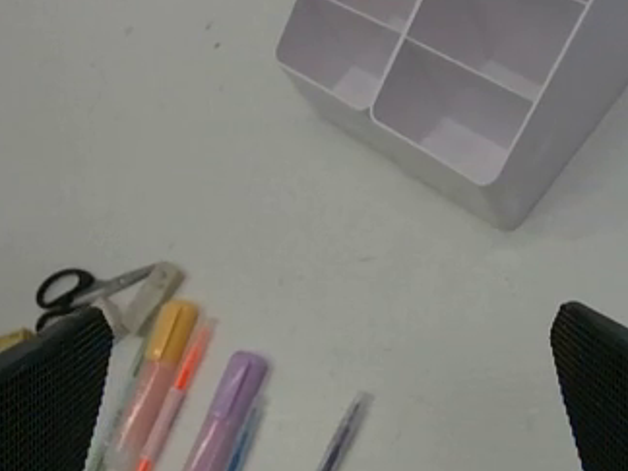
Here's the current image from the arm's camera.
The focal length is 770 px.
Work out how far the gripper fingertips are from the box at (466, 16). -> 36.1 cm
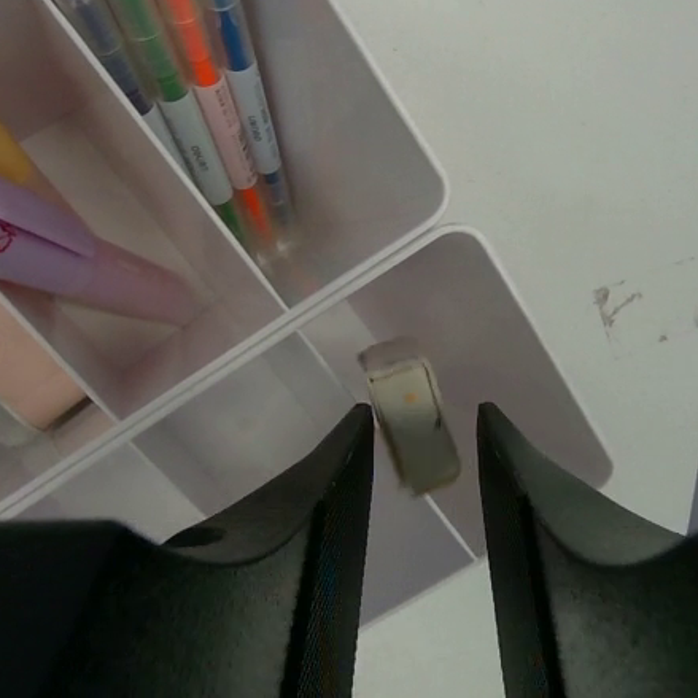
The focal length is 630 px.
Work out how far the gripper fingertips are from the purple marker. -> 10.1 cm
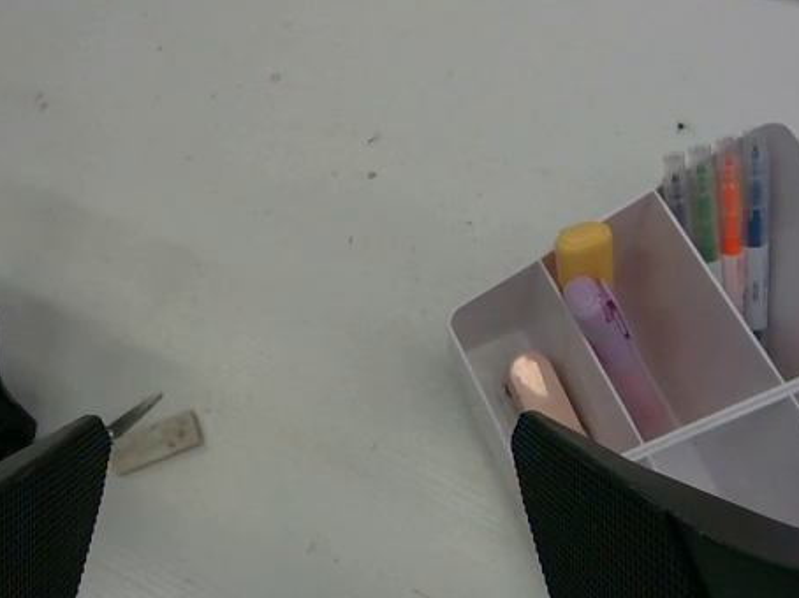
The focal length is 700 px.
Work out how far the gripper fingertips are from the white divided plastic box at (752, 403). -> 19.8 cm
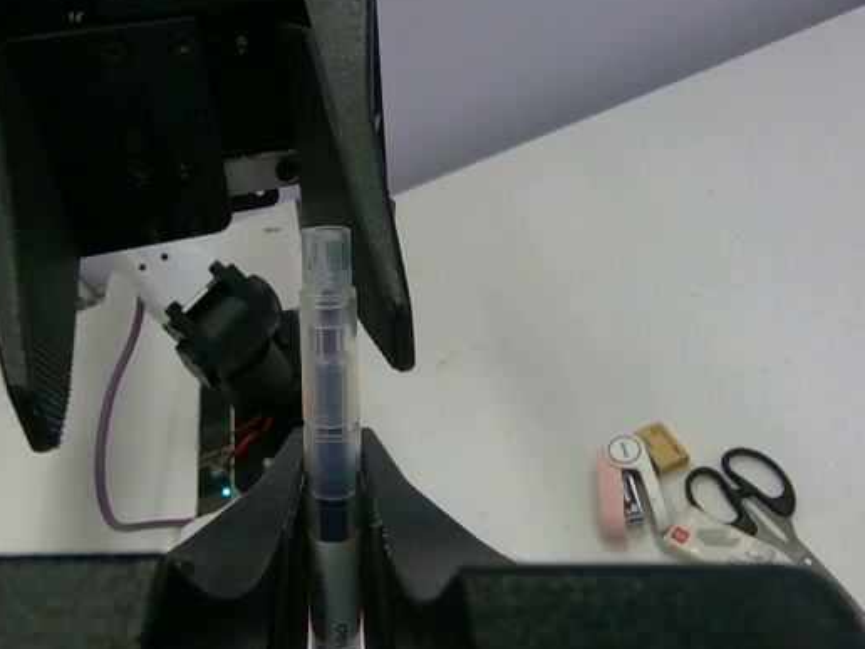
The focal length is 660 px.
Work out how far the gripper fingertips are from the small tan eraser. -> 37.2 cm
